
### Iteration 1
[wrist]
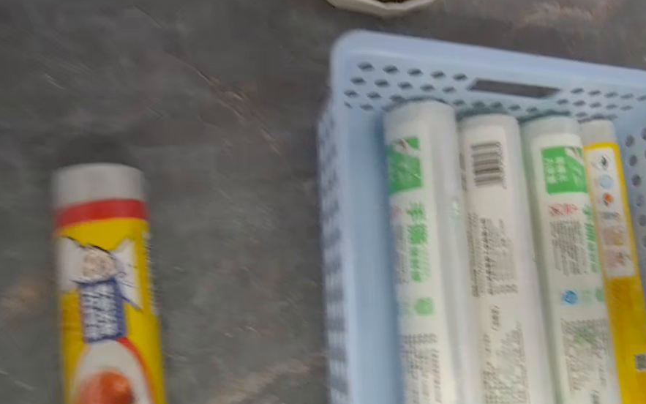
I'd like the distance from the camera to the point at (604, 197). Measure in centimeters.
32.7 cm


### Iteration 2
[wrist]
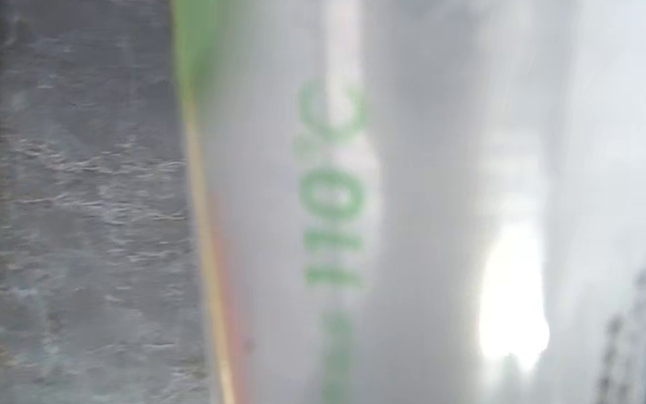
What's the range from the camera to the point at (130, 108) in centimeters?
22.1 cm

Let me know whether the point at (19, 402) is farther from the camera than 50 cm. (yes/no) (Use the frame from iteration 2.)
no

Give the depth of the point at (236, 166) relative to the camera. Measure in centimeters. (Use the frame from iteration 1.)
31.5 cm

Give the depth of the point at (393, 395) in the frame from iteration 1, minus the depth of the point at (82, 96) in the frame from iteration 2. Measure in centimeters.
8.5 cm

